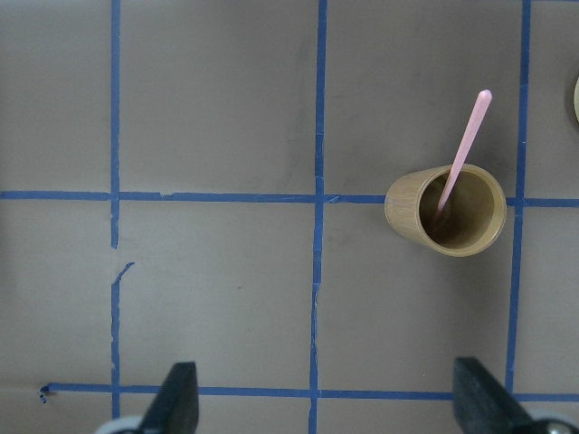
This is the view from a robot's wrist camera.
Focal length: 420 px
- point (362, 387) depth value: 0.515 m
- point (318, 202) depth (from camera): 0.501 m
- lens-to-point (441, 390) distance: 0.513 m
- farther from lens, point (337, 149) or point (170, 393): Point (337, 149)
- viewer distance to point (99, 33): 0.494 m
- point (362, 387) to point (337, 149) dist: 0.291 m
